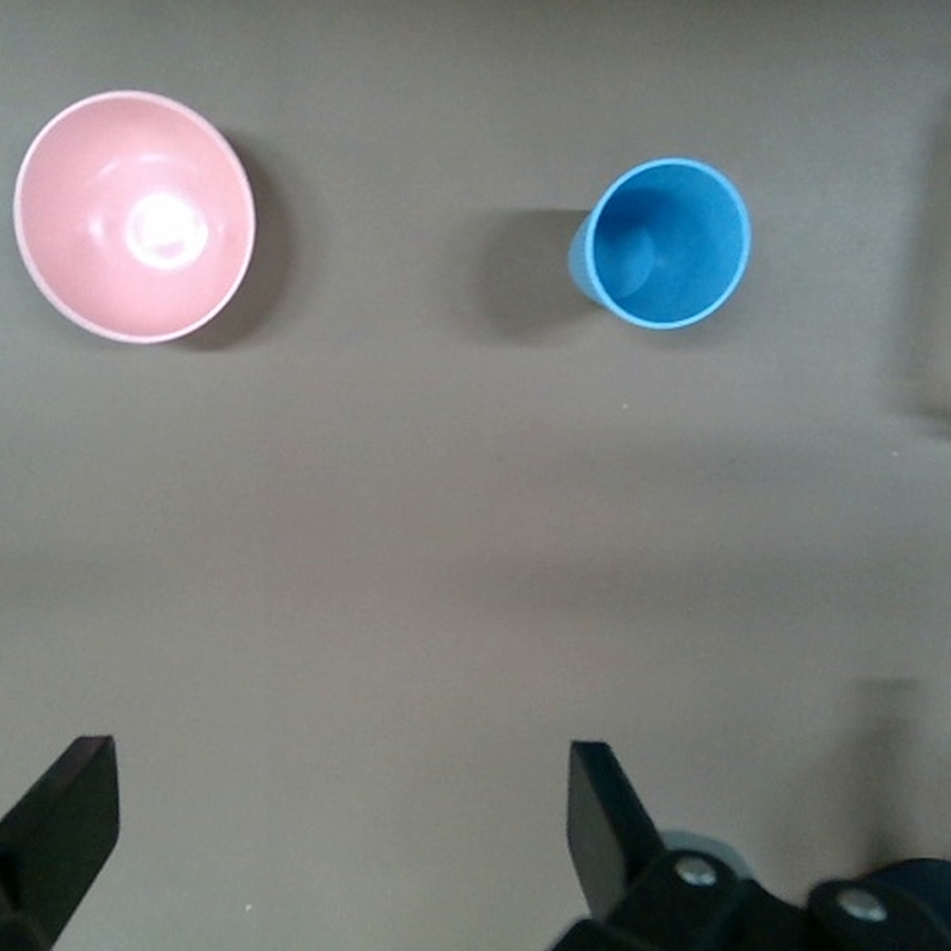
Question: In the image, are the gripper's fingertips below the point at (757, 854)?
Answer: No.

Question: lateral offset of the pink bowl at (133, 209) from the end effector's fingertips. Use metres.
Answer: I'd say 0.152m to the left.

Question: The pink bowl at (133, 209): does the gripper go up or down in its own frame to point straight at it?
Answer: The gripper should go up.

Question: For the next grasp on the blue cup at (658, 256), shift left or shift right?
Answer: My answer: right.

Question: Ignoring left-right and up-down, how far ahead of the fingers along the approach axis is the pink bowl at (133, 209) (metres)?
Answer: About 0.335m.

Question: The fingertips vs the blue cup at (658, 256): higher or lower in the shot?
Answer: In the shot, the fingertips appear lower than the blue cup at (658, 256).

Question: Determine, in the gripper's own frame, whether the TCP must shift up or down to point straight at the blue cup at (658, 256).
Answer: The gripper should go up.

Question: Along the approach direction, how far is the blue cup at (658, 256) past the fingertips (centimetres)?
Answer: 33.5cm forward.

